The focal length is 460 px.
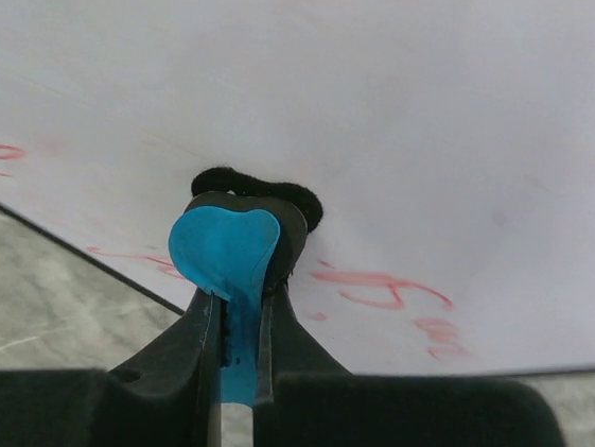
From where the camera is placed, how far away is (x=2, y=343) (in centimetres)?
21.5

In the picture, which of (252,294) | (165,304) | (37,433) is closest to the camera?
(37,433)

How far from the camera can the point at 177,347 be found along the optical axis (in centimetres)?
8.8

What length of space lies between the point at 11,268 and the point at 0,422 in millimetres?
218

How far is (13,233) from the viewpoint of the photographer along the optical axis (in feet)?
0.696

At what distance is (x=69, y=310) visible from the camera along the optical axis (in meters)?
0.223

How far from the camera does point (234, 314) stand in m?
0.112

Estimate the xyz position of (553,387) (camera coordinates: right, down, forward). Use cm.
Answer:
(17.0, 10.9, 31.5)

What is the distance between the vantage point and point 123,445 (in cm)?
3.6

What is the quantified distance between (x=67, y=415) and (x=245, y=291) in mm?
87

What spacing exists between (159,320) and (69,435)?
0.217 metres

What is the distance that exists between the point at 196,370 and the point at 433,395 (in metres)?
0.052

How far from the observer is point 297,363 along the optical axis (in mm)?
82

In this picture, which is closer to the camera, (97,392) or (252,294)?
(97,392)

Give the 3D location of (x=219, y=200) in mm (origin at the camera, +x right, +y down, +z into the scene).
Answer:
(-21, -6, 121)

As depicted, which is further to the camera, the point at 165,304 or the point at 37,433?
the point at 165,304

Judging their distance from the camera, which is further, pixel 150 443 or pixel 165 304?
pixel 165 304

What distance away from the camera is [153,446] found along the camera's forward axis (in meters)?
0.045

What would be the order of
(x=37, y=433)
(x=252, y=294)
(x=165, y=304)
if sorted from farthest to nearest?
(x=165, y=304)
(x=252, y=294)
(x=37, y=433)

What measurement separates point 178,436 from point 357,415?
0.091 feet

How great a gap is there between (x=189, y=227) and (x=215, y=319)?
0.087 feet

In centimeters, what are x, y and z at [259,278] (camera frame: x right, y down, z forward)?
(-1.0, 1.4, 11.8)

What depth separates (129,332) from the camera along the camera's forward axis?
233 mm
